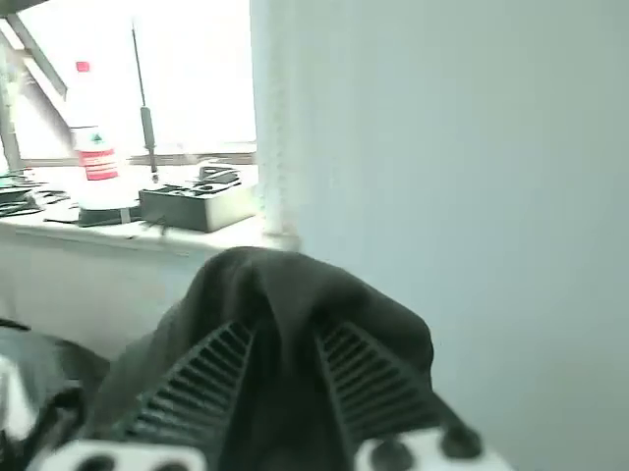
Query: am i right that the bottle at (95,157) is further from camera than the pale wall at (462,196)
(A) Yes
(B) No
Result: A
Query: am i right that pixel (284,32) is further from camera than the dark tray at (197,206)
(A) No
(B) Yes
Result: A
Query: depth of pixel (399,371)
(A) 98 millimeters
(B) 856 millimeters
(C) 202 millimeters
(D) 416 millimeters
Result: A
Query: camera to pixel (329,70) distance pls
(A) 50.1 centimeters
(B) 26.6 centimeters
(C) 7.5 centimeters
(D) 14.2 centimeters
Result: A
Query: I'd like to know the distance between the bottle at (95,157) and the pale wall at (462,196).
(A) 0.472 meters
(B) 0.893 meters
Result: B
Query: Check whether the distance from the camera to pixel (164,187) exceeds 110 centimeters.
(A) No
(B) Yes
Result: A
